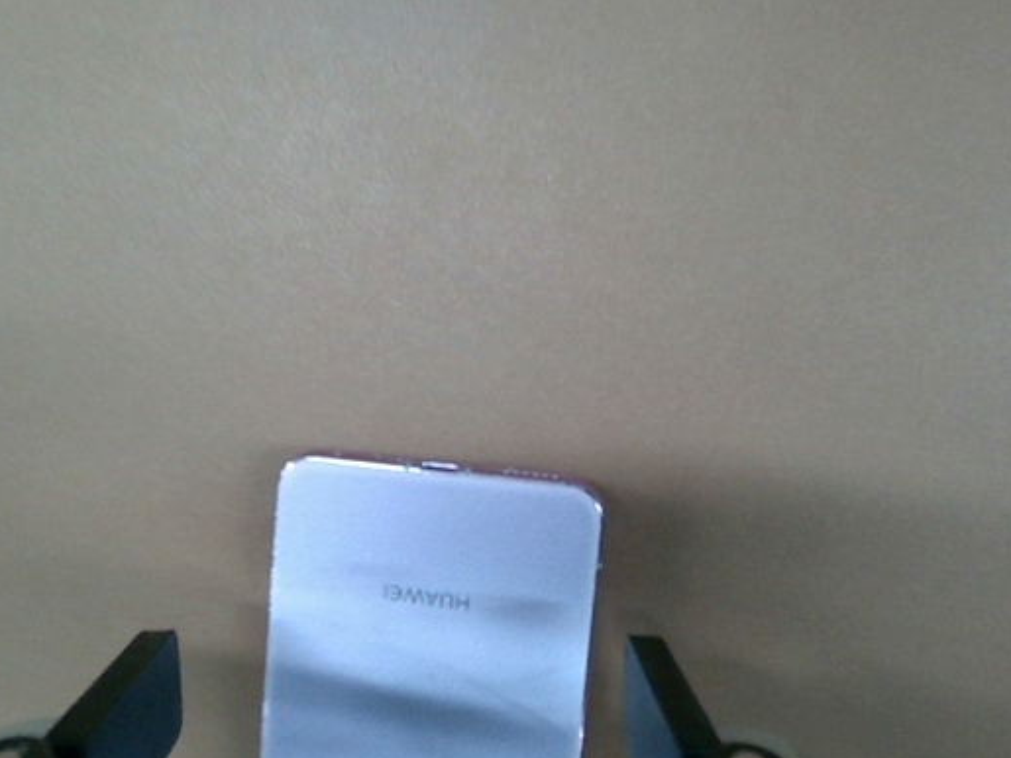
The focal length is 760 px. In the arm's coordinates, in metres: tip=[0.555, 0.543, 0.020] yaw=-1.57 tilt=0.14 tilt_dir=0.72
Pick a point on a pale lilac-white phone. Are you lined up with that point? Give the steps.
Pale lilac-white phone: at (428, 658)
Where the gripper would land: (412, 643)
Gap right in the picture ~ 0.004 m
Gap up in the picture ~ -0.003 m
Picture right, in the arm's axes = (cos(yaw), sin(yaw)) = (cos(-1.57), sin(-1.57)) = (0.001, -1.000)
Picture up, in the arm's axes = (-sin(yaw), cos(yaw)) = (1.000, 0.001)
Move = gap right * picture right + gap up * picture up = 0.004 * (0.001, -1.000) + (-0.003) * (1.000, 0.001) = (-0.003, -0.004) m
Goal = tip + move = (0.555, 0.543) + (-0.003, -0.004) = (0.552, 0.539) m
Length of the move = sqrt((-0.003)**2 + (-0.004)**2) = 0.005 m
Lined up (within 0.02 m)? 0.005 < 0.02, so yes
